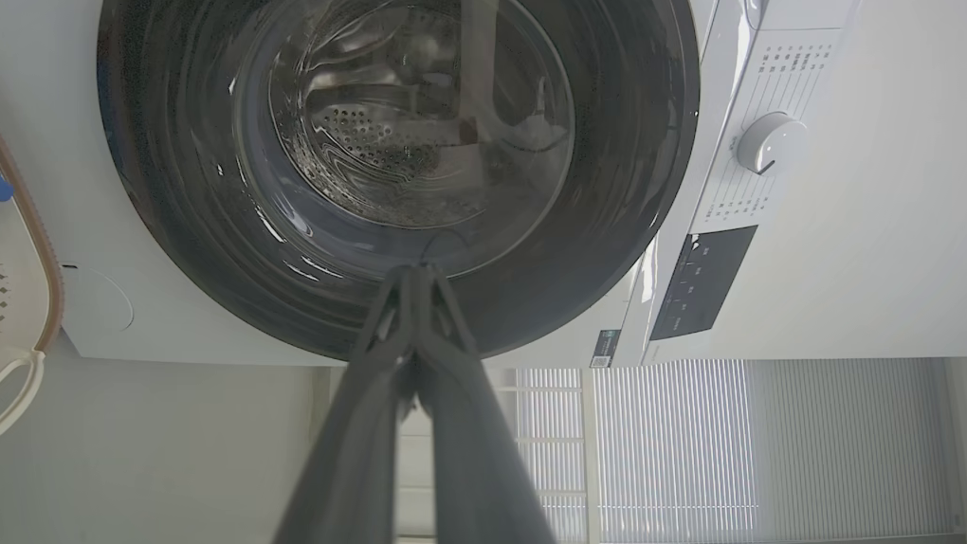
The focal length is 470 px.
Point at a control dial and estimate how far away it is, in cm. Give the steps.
Pixel: (769, 142)
Opposite edges: (753, 171), (786, 113)
Apparent size = sqrt((786 - 753)^2 + (171 - 113)^2) = 67 px
Physical size: about 5.8 cm
Distance from the camera = focal length * physical size / apparent size = 470 * 5.8 / 67 = 40.7 cm
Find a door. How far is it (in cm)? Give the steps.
Pixel: (155, 164)
Opposite edges: (107, 138), (692, 138)
Apparent size = 692 - 107 = 585 px
Physical size: about 49.1 cm
Distance from the camera = focal length * physical size / apparent size = 470 * 49.1 / 585 = 39.4 cm
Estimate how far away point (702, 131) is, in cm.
42.2
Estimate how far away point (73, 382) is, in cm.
64.4
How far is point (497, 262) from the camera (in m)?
0.487
